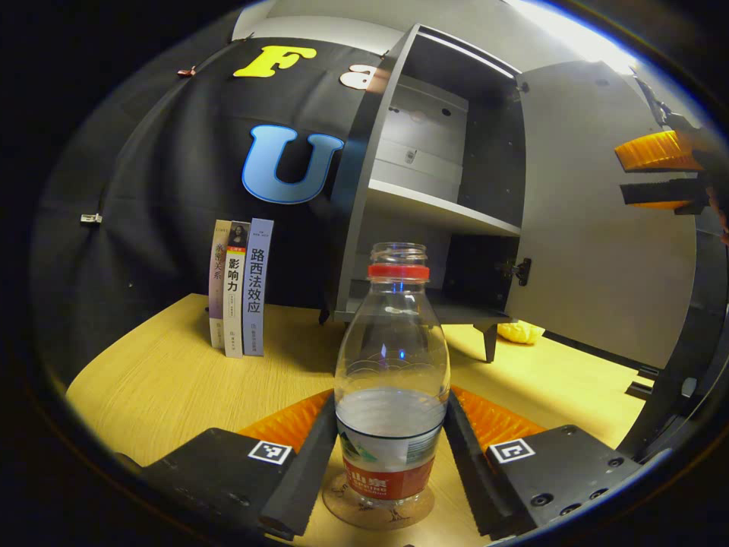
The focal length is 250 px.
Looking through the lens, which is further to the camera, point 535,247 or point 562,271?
point 535,247

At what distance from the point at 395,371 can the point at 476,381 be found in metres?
0.395

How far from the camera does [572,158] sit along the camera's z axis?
0.950ft

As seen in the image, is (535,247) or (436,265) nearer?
(535,247)

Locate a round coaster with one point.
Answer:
(376,518)

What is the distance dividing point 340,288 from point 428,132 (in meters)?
0.642

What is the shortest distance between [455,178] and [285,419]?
78.4 centimetres

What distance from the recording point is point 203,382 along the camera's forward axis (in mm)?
267

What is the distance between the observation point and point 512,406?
29.6cm

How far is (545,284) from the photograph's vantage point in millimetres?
356

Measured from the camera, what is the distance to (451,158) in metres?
0.660

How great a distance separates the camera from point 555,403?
285 millimetres

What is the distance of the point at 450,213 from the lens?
380 millimetres

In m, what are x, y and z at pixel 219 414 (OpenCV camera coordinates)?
(-0.189, 0.197, 0.215)

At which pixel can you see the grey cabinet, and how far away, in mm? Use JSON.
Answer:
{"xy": [422, 152], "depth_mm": 629}

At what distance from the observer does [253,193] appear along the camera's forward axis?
654 millimetres

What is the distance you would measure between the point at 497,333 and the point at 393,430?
74.6 centimetres

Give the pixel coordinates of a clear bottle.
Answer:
(392,381)

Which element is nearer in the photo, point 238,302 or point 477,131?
point 238,302

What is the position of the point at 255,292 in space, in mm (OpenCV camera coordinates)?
(-180, 34, 371)
